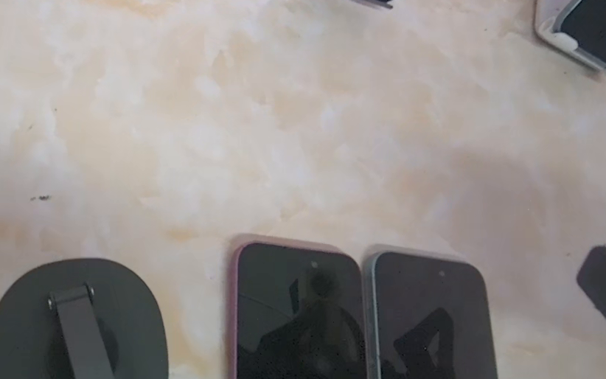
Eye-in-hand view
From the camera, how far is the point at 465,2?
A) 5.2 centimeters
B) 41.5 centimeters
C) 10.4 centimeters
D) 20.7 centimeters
B
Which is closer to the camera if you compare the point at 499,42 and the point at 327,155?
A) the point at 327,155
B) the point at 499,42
A
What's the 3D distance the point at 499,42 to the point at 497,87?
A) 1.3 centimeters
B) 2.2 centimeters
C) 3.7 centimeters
C
